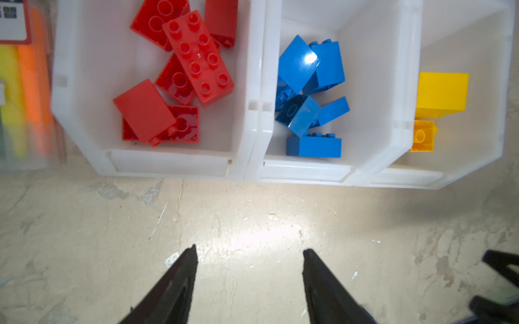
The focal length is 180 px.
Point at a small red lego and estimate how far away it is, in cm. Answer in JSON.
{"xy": [157, 11], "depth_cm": 16.2}
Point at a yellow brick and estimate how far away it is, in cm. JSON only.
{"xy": [442, 88], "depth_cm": 16.5}
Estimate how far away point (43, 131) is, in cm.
15.5
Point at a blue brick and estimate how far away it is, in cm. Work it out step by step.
Position in the image: (314, 145)
Endpoints: (313, 157), (314, 133)
Size in the image = √((314 - 313)² + (157 - 133)²) = 24 px
Real size ≈ 2.4 cm
Distance = focal length × real size / size in the image = 180 × 2.4 / 24 = 18.0 cm
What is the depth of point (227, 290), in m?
0.20
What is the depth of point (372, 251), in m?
0.24
